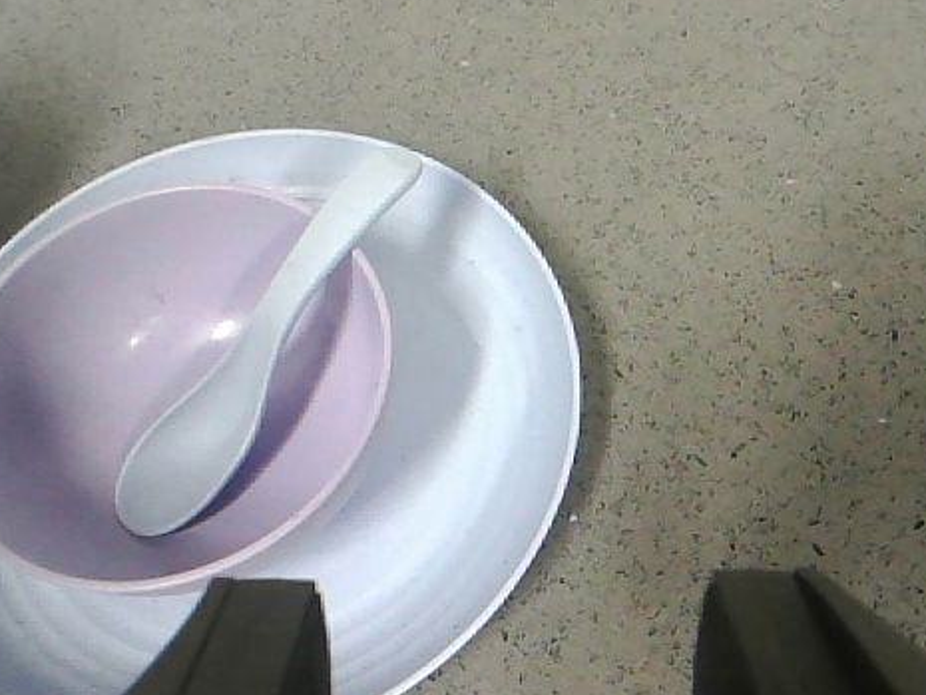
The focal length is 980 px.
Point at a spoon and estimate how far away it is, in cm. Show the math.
Position in the image: (184, 459)
Edges: (128, 529), (419, 159)
Apparent size = √((419 − 128)² + (529 − 159)²) = 471 px
Physical size ≈ 15.1 cm
Depth = focal length × physical size ÷ apparent size = 980 × 15.1 ÷ 471 = 31.4 cm
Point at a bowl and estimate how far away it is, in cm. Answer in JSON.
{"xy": [114, 313], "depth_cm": 34.2}
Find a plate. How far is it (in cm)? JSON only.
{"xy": [445, 518], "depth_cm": 32.3}
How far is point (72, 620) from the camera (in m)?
0.311
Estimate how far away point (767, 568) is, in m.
0.314
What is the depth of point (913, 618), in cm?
30.5
